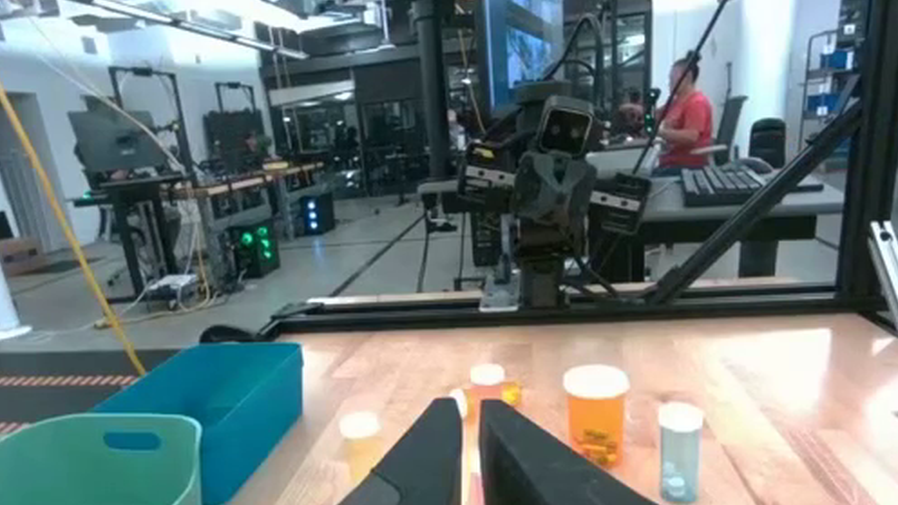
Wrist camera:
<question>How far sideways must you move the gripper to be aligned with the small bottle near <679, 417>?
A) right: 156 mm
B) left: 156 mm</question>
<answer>A) right: 156 mm</answer>
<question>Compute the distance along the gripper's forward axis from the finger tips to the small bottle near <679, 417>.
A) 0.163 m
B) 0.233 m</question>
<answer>B) 0.233 m</answer>
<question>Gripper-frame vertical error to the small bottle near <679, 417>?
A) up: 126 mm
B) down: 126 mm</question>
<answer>B) down: 126 mm</answer>
